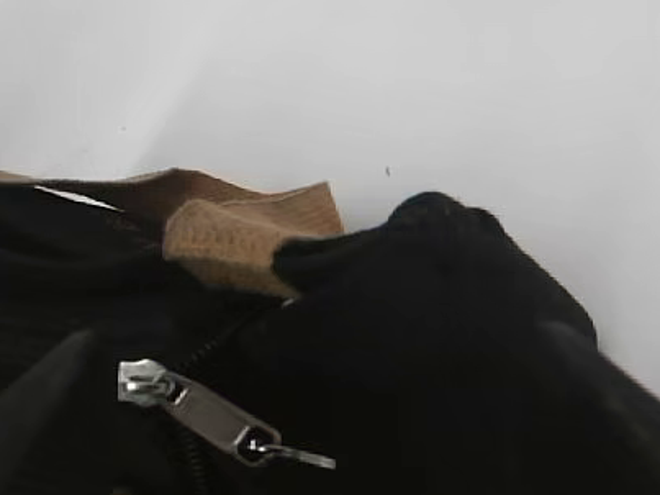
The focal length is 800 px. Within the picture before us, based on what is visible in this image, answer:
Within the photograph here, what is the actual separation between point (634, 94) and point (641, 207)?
0.05 metres

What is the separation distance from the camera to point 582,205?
1.058 ft

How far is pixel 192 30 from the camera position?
426mm

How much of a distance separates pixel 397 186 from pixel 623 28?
0.12 meters

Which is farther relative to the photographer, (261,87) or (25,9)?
(25,9)

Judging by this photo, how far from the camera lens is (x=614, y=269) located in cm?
31.0

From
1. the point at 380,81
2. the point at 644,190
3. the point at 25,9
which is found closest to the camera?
the point at 644,190

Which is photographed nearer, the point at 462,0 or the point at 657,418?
the point at 657,418

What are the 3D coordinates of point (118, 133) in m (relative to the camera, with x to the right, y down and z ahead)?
(-0.109, -0.059, 0.415)

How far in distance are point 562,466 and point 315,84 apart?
30.4 cm

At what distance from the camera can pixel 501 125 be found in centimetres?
34.5

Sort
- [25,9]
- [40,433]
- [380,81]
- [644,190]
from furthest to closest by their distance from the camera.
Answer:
[25,9] → [380,81] → [644,190] → [40,433]

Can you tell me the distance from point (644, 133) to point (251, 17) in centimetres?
20.5

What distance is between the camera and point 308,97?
0.39m

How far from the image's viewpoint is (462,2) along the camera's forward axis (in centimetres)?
37.4

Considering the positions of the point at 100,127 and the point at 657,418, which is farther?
the point at 100,127

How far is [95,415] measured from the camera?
4.34 inches

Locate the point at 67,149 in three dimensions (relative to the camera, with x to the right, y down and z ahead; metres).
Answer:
(-0.138, -0.051, 0.422)

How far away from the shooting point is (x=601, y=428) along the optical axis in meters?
0.09

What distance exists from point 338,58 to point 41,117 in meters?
0.17

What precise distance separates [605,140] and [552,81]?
0.04m

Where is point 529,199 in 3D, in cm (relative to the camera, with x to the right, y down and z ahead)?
(8.2, -2.0, 33.0)

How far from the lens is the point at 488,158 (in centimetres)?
34.2
